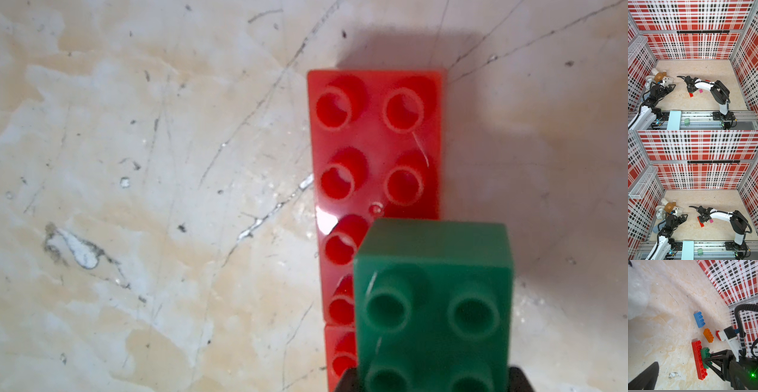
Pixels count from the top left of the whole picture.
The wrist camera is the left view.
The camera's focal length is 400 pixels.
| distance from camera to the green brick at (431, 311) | 8.1 cm |
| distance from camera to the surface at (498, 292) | 7.6 cm |
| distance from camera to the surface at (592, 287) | 10.5 cm |
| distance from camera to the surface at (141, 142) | 14.6 cm |
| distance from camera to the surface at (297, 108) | 12.3 cm |
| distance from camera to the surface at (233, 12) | 12.1 cm |
